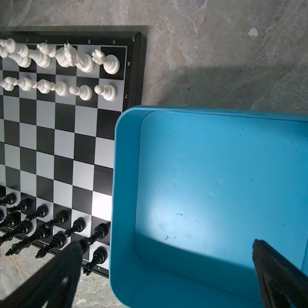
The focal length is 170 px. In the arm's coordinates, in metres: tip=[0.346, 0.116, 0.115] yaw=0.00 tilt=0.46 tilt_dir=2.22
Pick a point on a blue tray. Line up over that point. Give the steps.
Blue tray: pixel (232, 187)
Where the gripper would land: (191, 189)
Gap right in the image ≈ 0.043 m
Gap up in the image ≈ 0.006 m
Image right, in the arm's axes = (cos(yaw), sin(yaw)) = (cos(0.00), sin(0.00)) = (1.000, 0.000)
Image up, in the arm's axes = (-sin(yaw), cos(yaw)) = (0.000, 1.000)
Move = gap right × image right + gap up × image up = 0.043 × (1.000, 0.000) + 0.006 × (0.000, 1.000) = (0.043, 0.006) m
Goal = tip + move = (0.346, 0.116) + (0.043, 0.006) = (0.389, 0.122) m
Distance to move = √(0.043² + 0.006²) = 0.043 m
Lined up before the move (within 0.02 m)? 0.043 ≥ 0.02, so no
